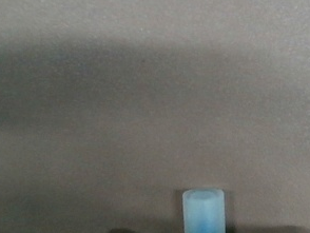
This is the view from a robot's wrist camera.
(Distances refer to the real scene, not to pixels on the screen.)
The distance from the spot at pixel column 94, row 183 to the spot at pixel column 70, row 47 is 52 millimetres.
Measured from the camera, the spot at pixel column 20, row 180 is 167 millimetres away.
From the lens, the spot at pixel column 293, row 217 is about 147 millimetres away.
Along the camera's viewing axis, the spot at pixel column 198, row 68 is 146 millimetres out.
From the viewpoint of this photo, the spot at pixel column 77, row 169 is 162 millimetres away.
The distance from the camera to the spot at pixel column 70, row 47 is 156 millimetres.
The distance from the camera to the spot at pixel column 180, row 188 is 155 millimetres.
